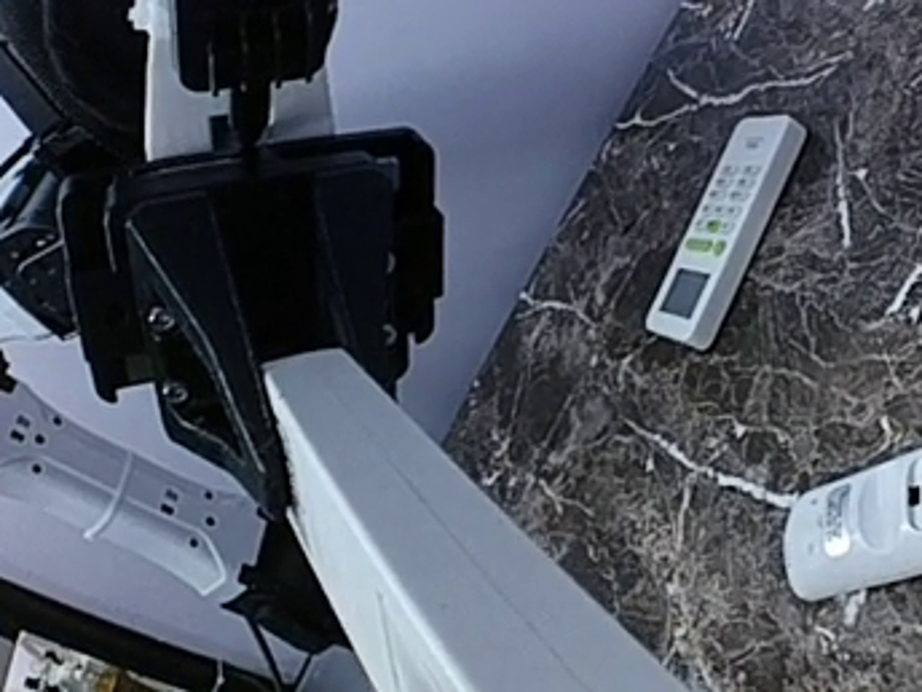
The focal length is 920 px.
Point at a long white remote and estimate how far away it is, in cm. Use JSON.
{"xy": [751, 175], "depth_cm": 49.6}
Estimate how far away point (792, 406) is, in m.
0.409
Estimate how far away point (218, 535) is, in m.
0.540
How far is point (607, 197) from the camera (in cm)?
69.7
